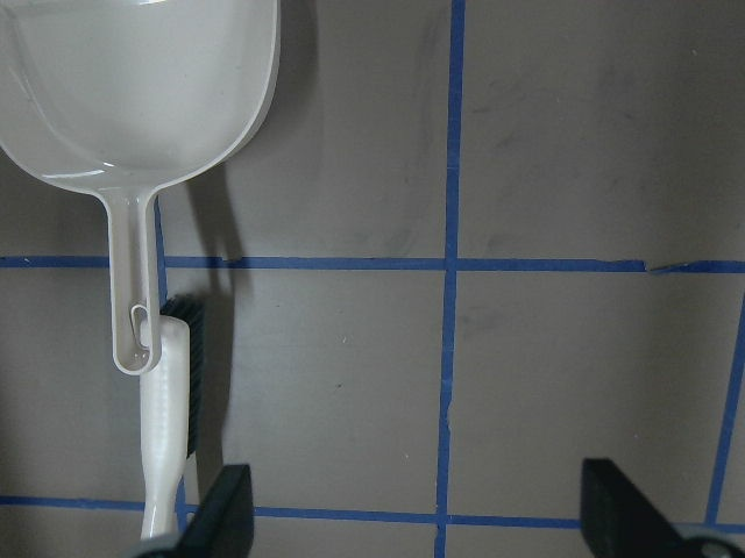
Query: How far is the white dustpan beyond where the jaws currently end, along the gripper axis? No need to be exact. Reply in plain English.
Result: Depth-wise, along the approach, the white dustpan lies in front of the fingers by 282 mm.
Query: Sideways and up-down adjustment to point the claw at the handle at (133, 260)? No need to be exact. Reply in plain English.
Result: To aim the arm at the handle at (133, 260), jog it 181 mm to the left and 49 mm up.
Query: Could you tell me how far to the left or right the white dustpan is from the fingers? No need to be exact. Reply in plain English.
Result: The side-to-side move that centers the gripper on the white dustpan is 208 mm to the left.
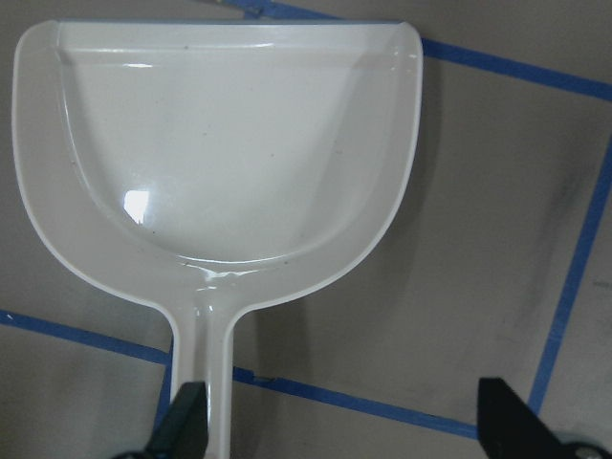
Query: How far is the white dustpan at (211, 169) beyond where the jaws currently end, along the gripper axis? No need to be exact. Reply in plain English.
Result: Depth-wise, along the approach, the white dustpan lies in front of the fingers by 135 mm.
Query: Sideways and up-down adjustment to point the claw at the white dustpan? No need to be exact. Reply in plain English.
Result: To aim the arm at the white dustpan, jog it 75 mm to the left and 84 mm up.
